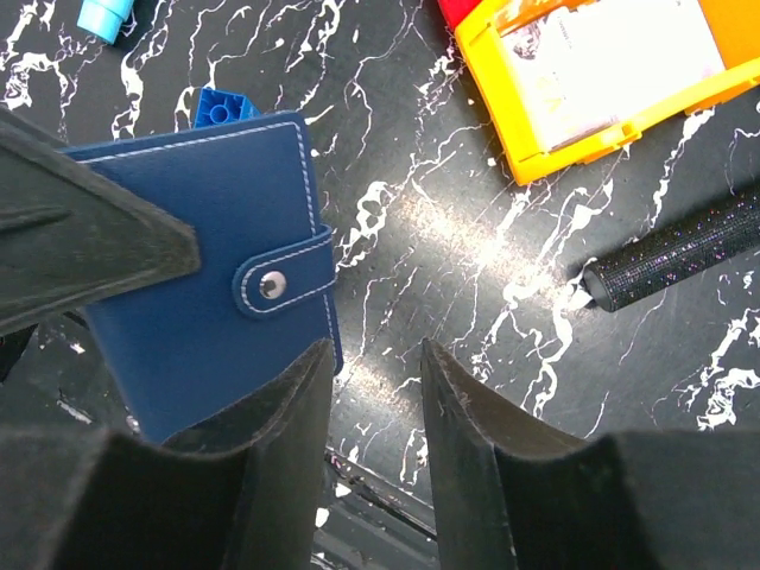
Question: If this shot were printed on clear film and looked at from the back, would the black cylinder seen at (721, 230) appear on the right or left of the small blue cube seen at (220, 107)?
Answer: left

Question: If the small blue cube seen at (220, 107) tows the black cylinder seen at (721, 230) behind it, which way is the pair heading in the image, right or left?
Answer: left

